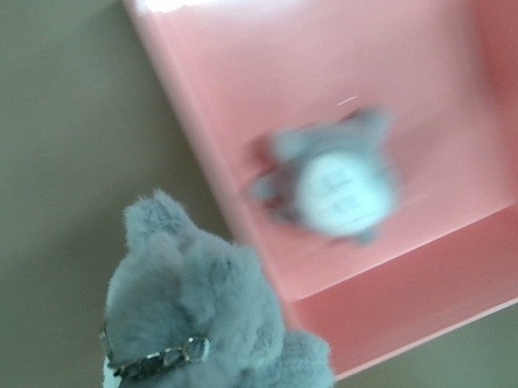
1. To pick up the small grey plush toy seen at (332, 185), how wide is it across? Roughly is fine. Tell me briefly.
Close to 11 cm.
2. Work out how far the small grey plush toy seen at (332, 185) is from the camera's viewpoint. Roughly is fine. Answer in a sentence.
The small grey plush toy seen at (332, 185) sits about 32 cm away.
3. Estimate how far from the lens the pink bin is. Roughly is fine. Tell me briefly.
Around 35 cm.
